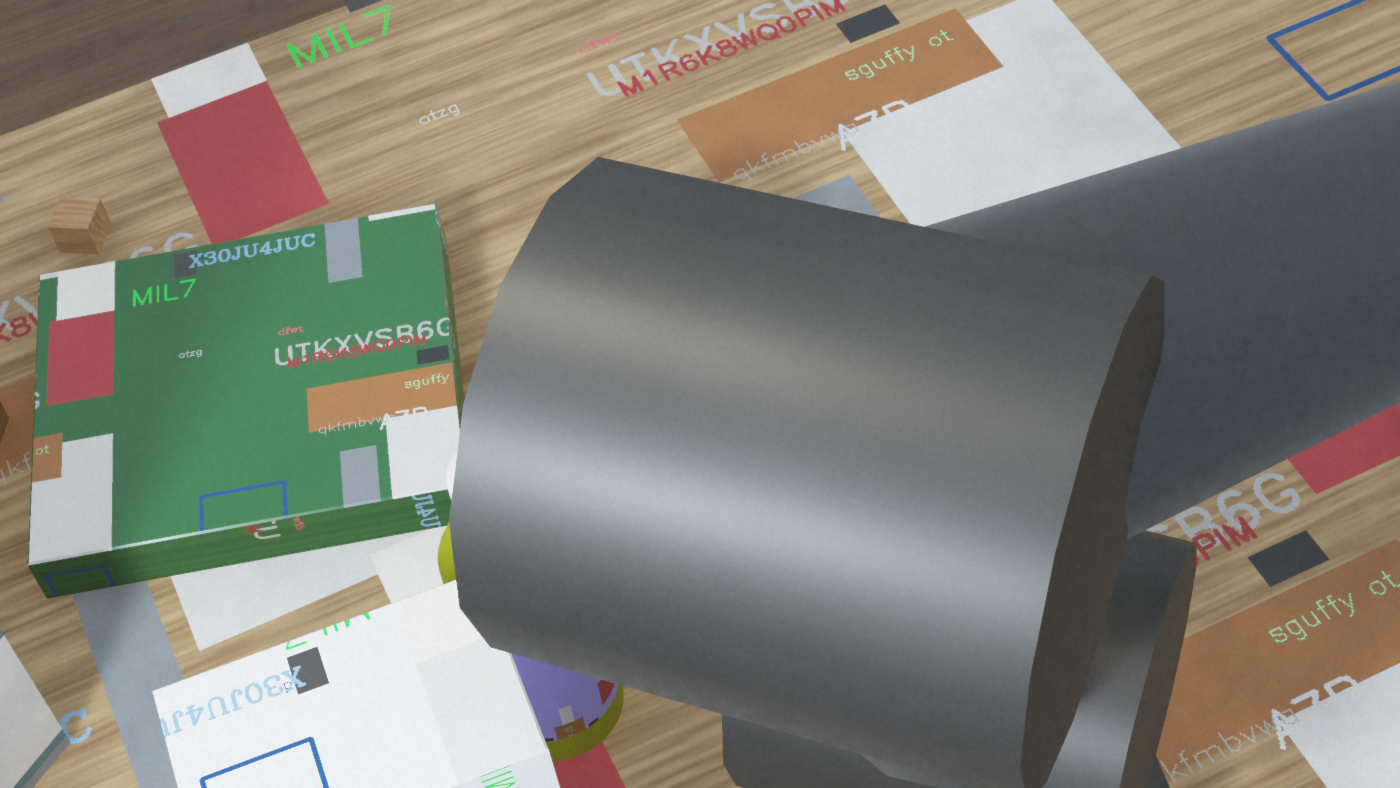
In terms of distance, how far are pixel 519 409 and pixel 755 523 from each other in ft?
0.168

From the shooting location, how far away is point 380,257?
3.232 ft

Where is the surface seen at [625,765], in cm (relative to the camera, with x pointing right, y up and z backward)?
(-2.8, -13.7, -84.9)

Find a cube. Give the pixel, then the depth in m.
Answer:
(79, 225), 1.024 m

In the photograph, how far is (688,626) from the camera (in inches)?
17.42

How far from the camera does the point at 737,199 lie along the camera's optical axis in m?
0.465

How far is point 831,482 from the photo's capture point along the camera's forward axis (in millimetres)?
422

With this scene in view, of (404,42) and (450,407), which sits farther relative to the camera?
(404,42)

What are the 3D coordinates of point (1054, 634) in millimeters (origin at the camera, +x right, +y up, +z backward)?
(67, -45, -434)

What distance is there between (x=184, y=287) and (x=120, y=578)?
0.138 metres

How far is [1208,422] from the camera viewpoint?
51.0 cm

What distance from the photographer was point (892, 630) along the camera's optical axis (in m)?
0.423

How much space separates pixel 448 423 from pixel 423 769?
0.284m

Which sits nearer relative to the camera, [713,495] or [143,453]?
[713,495]

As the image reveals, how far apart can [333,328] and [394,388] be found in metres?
0.045

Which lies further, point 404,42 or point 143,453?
point 404,42

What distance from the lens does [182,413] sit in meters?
0.942

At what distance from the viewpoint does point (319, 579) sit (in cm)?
91.4
